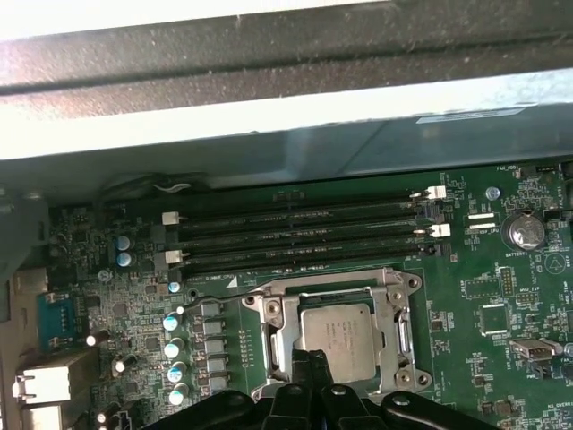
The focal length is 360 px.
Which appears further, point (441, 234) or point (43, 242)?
point (441, 234)

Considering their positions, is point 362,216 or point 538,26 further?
point 362,216

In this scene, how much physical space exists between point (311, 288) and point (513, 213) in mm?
125

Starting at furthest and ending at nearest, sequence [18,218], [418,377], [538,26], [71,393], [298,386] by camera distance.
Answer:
1. [418,377]
2. [71,393]
3. [18,218]
4. [298,386]
5. [538,26]

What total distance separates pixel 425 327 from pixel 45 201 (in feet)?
0.692

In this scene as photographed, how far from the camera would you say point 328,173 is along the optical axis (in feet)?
0.615

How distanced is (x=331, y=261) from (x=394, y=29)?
158 millimetres

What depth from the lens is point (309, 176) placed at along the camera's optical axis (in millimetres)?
195

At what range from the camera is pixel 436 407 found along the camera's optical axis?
0.100 metres

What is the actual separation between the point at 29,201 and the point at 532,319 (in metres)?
0.268

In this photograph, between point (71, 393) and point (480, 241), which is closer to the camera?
point (71, 393)

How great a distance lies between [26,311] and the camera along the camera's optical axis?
0.601ft

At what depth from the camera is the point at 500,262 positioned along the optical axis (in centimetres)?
20.4

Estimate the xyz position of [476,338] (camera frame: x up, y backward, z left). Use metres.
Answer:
(-0.069, -0.203, -0.110)

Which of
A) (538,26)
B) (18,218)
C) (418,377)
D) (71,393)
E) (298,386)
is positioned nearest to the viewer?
(538,26)

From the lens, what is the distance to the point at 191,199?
0.204 meters

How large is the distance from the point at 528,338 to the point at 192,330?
195mm

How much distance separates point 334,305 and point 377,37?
160 mm

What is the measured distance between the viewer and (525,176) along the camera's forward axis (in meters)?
0.206

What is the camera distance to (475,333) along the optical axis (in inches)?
8.00

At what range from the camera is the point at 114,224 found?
0.204 metres

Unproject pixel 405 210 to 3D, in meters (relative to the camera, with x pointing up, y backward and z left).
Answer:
(0.005, -0.202, -0.067)

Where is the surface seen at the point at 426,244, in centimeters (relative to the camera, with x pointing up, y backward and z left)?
(-1.4, -19.7, -7.8)
